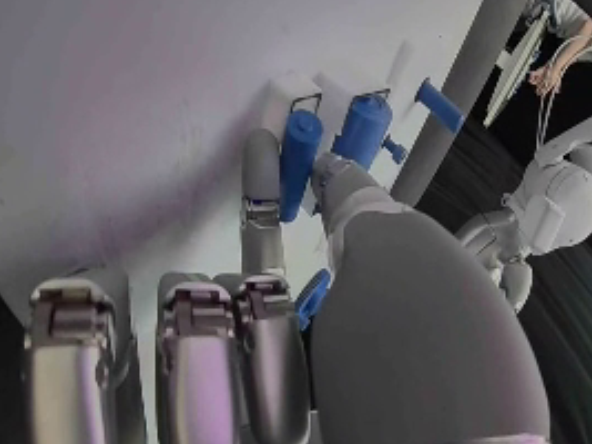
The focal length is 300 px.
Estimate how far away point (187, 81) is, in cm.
8.8
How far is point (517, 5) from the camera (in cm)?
38.7
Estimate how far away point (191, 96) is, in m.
0.09
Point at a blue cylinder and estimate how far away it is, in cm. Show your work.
Position in the image: (362, 134)
Edge pixels: (346, 120), (385, 137)
Apparent span = √((385 - 346)² + (137 - 120)²) = 43 px
Actual span ≈ 2.2 cm
Depth = focal length × actual span / apparent span = 300 × 2.2 / 43 = 15.3 cm
